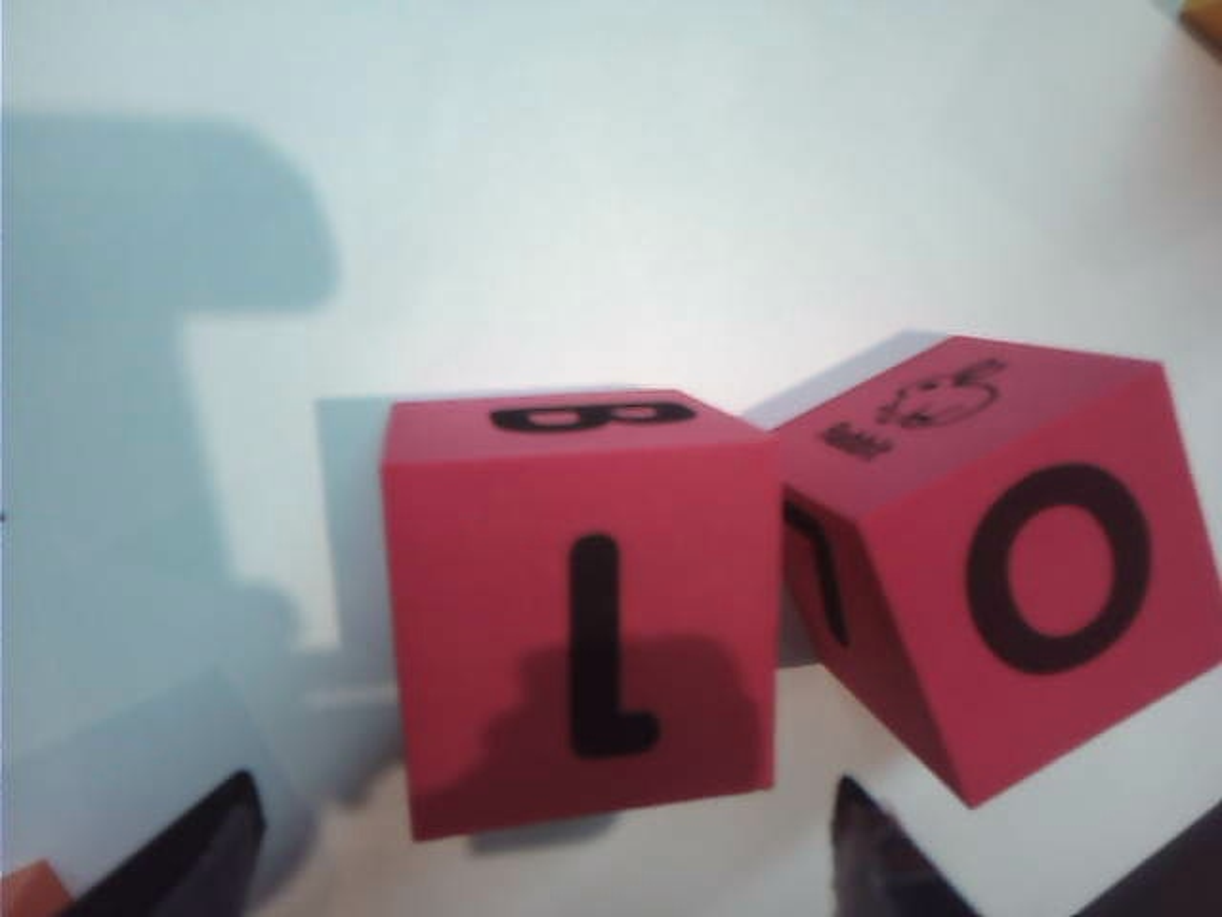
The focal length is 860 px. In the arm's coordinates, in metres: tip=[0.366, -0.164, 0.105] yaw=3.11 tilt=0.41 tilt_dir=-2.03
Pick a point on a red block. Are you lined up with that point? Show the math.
Red block: at (583, 543)
Going straight down, the gripper lands at: (529, 723)
Offset right in the image ≈ 0.007 m
Offset up in the image ≈ 0.024 m
Image right, in the arm's axes = (cos(yaw), sin(yaw)) = (cos(3.11), sin(3.11)) = (-1.000, 0.032)
Image up, in the arm's axes = (-sin(yaw), cos(yaw)) = (-0.032, -1.000)
Move = offset right * image right + offset up * image up = 0.007 * (-1.000, 0.032) + 0.024 * (-0.032, -1.000) = (-0.008, -0.024) m
Target = tip + move = (0.366, -0.164) + (-0.008, -0.024) = (0.358, -0.188) m
Length of the move = sqrt((-0.008)^2 + (-0.024)^2) = 0.025 m
Lined up (within 0.02 m)? 0.025 >= 0.02, so no
